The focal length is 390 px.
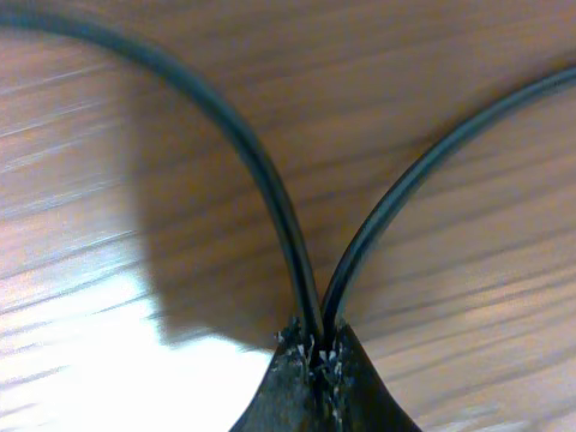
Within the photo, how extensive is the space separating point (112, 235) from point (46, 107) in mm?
28

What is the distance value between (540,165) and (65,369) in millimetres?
124

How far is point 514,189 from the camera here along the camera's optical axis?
9.2 cm

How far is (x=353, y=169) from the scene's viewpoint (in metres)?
0.087

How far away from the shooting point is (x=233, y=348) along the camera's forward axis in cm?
9.7

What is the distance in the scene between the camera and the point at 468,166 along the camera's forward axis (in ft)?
0.295

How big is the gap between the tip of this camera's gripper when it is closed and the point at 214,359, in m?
0.023

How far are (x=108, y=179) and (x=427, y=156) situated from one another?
70 millimetres

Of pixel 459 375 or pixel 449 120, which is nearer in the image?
pixel 449 120

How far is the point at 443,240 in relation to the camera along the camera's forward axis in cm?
9.4

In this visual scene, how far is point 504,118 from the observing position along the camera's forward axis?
8.7 centimetres

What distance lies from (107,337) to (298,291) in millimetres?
46

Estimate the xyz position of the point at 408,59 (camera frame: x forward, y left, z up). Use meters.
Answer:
(0.082, -0.026, 0.034)

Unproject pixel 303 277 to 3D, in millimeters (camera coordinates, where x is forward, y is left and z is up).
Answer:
(90, -4, -14)

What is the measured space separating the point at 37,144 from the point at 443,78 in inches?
3.38

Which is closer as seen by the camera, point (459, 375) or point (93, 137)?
point (93, 137)

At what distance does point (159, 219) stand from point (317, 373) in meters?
0.046

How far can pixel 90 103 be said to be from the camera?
7.9 cm

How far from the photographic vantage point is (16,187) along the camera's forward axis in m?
0.082

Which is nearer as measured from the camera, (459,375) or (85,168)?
(85,168)

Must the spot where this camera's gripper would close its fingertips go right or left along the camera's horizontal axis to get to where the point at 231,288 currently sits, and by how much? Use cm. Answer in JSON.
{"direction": "left", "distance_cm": 1.8}

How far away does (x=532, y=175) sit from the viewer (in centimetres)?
9.2

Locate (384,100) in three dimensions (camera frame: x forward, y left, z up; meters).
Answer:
(0.084, -0.021, 0.025)

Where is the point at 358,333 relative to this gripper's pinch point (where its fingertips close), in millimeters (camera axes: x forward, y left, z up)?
(4, -13, 4)
